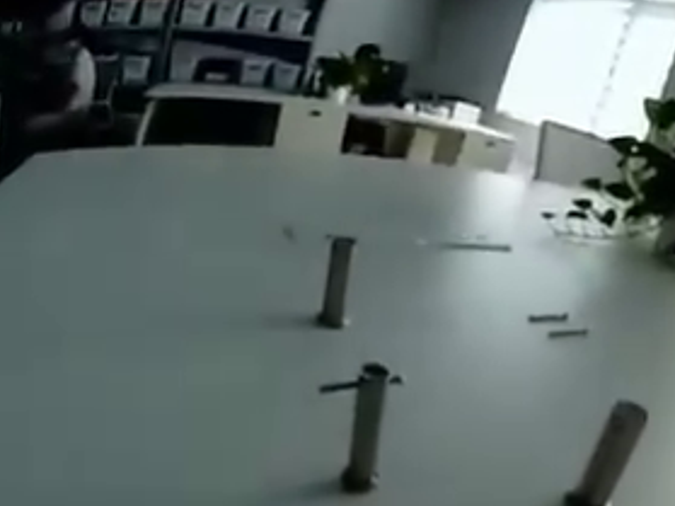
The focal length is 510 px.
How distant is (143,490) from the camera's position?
214 millimetres

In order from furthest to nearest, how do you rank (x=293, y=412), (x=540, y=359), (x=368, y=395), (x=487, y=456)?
1. (x=540, y=359)
2. (x=293, y=412)
3. (x=487, y=456)
4. (x=368, y=395)

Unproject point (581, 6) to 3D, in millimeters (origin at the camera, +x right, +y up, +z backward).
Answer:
(1657, 2054, -3411)

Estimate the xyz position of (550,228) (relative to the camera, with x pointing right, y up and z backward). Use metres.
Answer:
(0.357, 0.049, -0.825)

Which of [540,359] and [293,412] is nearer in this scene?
[293,412]

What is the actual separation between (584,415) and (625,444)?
11.5cm

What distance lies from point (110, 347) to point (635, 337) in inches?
18.53

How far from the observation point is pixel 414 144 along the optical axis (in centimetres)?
383.2

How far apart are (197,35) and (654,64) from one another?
3.94 metres

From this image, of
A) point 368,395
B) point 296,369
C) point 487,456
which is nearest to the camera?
point 368,395

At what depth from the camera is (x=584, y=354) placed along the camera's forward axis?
0.39m

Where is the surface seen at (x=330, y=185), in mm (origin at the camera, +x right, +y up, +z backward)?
(-16, 109, -833)

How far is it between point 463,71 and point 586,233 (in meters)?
4.37

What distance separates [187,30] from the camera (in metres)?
4.53

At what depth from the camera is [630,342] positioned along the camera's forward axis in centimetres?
43.1

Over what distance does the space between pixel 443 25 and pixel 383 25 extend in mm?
678

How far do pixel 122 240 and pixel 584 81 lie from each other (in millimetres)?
3632

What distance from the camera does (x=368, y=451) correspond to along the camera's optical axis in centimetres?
22.2

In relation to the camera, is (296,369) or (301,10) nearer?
(296,369)

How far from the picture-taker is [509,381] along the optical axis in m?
0.34

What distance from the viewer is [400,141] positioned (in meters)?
4.05

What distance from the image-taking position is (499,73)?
167.26 inches

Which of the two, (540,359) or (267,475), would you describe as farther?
(540,359)
